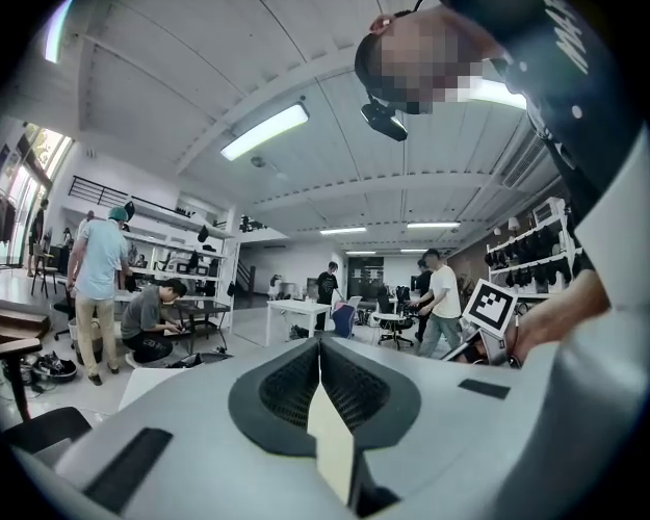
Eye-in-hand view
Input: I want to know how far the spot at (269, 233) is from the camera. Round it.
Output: 528cm
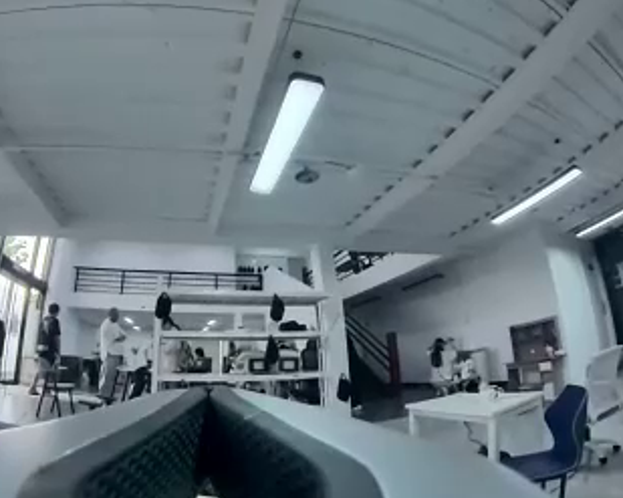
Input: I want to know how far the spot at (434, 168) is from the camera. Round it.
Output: 299cm
